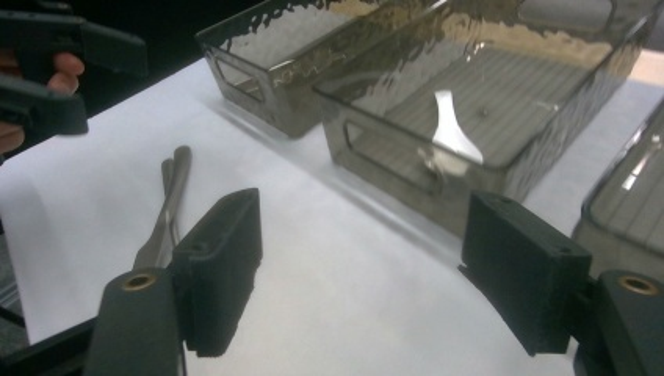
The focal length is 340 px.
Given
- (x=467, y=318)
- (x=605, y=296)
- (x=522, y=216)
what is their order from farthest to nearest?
(x=467, y=318)
(x=522, y=216)
(x=605, y=296)

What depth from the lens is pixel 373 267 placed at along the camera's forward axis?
232mm

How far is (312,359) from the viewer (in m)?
0.199

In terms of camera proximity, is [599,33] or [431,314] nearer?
[431,314]

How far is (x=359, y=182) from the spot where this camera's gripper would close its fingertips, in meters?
0.174

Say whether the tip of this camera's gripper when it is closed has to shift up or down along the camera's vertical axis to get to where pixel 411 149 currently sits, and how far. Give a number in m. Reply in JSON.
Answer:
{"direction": "up", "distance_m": 0.030}

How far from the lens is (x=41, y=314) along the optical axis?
10.09 inches

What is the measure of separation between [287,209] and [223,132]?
14.6 centimetres

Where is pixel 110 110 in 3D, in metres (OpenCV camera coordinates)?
(-0.297, -0.104, 0.454)

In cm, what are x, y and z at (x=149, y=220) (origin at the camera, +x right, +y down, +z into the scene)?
(-16.2, 2.9, 30.3)

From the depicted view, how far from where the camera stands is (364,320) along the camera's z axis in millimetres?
209

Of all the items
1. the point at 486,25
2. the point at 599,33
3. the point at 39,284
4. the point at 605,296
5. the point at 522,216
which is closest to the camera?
the point at 605,296

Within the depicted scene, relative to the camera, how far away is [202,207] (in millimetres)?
301

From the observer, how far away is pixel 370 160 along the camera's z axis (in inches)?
9.98

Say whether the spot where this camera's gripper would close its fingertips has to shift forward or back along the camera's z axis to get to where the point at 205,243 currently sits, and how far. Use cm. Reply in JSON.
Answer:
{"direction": "back", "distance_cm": 4.3}

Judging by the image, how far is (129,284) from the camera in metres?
0.063

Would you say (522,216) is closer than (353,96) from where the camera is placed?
Yes

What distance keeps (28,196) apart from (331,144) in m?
0.330

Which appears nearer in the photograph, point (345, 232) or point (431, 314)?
point (431, 314)

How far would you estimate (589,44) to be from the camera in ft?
1.072

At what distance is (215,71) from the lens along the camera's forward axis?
0.381 meters

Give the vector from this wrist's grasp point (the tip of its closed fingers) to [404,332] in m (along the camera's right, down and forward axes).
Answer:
(0.034, 0.079, 0.087)

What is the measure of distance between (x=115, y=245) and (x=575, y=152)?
0.385 meters

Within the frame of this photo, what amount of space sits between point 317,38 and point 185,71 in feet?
0.647

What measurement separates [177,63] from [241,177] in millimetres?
355

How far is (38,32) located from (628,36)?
384mm

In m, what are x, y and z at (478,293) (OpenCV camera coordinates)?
(0.090, 0.065, 0.207)
